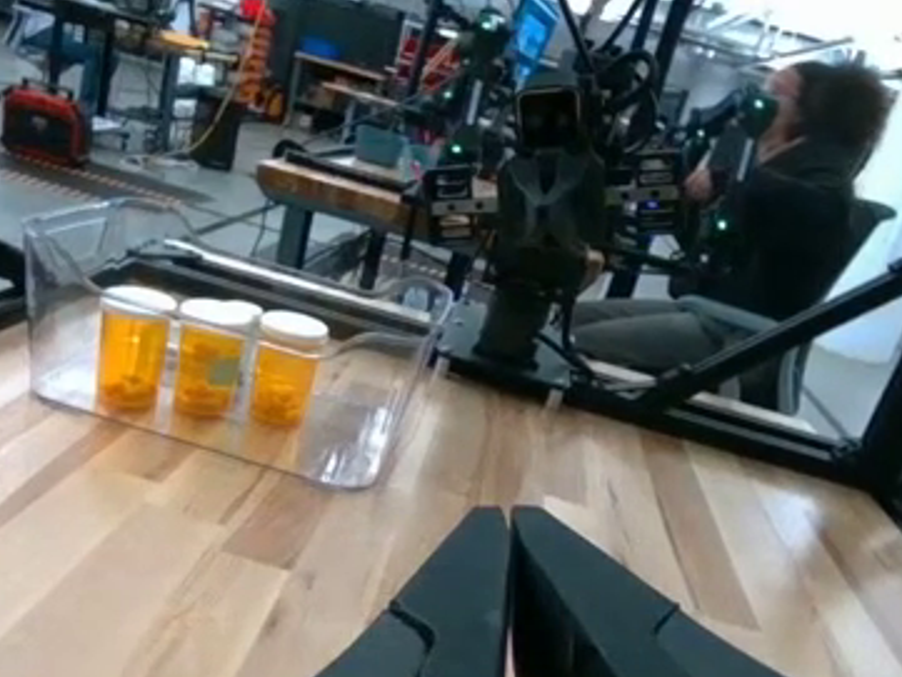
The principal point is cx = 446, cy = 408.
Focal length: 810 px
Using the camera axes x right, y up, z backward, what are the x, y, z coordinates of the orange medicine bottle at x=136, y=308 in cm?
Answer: [-19.0, 6.0, -49.6]
